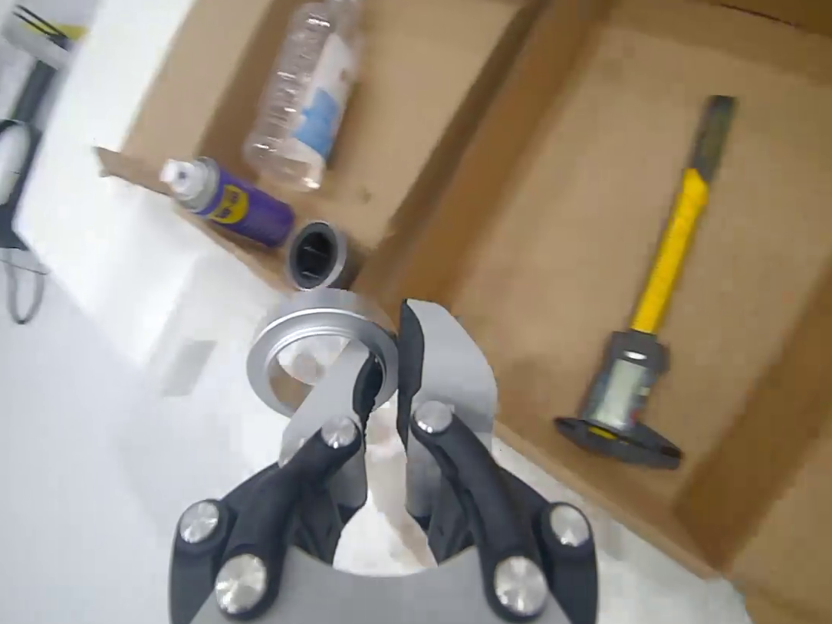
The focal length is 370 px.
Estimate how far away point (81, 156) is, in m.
0.549
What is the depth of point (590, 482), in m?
0.180
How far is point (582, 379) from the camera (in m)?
0.239
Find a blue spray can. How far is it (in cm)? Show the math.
Pixel: (200, 185)
Endpoints: (212, 223), (239, 178)
Size in pixels = √((239 - 212)² + (223 - 178)²) = 52 px
Real size ≈ 4.1 cm
Depth = focal length · real size / size in pixels = 370 · 4.1 / 52 = 29.2 cm
